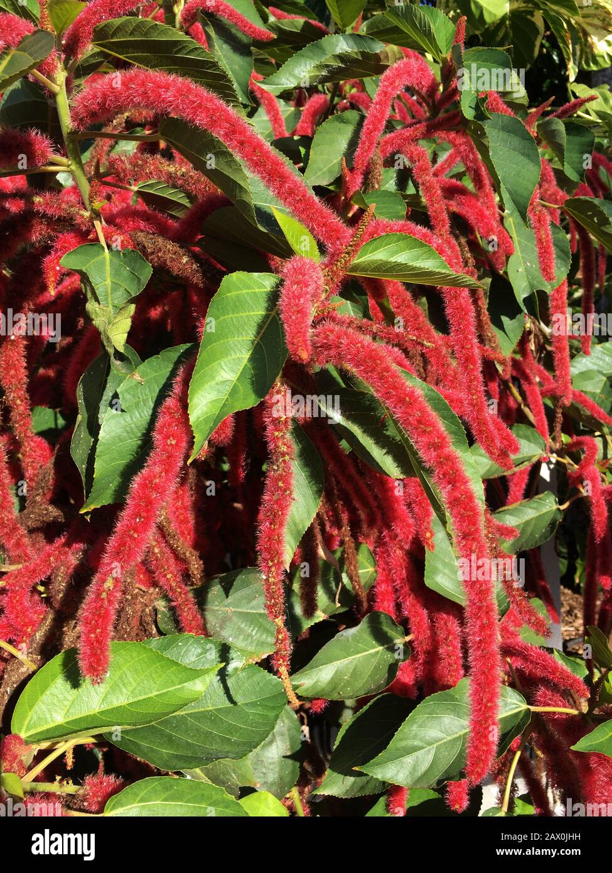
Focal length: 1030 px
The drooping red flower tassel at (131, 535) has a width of 0.7 inches.
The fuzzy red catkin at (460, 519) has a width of 0.7 inches.
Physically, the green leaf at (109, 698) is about 5.0 inches in length.
